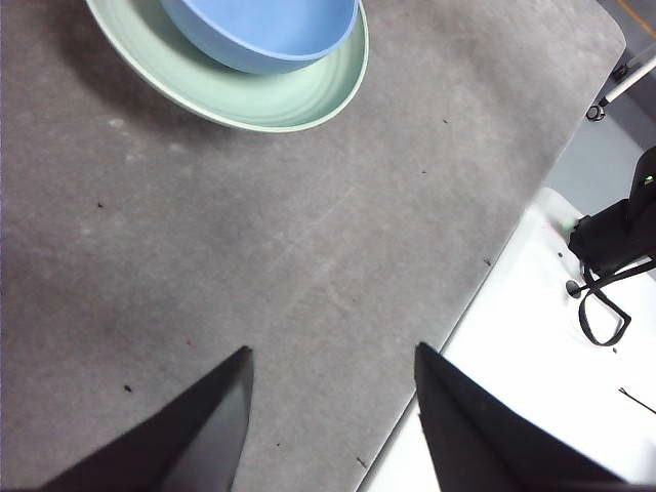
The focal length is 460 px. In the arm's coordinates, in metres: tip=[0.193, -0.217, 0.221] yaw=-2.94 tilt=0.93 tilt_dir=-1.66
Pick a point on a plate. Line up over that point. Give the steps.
Plate: pixel (309, 96)
Where the gripper would land: (223, 447)
Error right in the picture ≈ 0.032 m
Error up in the picture ≈ 0.264 m
Picture right, in the arm's axes = (cos(yaw), sin(yaw)) = (cos(-2.94), sin(-2.94)) = (-0.980, -0.200)
Picture up, in the arm's axes = (-sin(yaw), cos(yaw)) = (0.200, -0.980)
Move = error right * picture right + error up * picture up = 0.032 * (-0.980, -0.200) + 0.264 * (0.200, -0.980) = (0.021, -0.265) m
Goal = tip + move = (0.193, -0.217) + (0.021, -0.265) = (0.214, -0.482) m
Length of the move = sqrt(0.021^2 + (-0.265)^2) = 0.266 m
Lined up to begin with (within 0.02 m)? 0.266 >= 0.02, so no
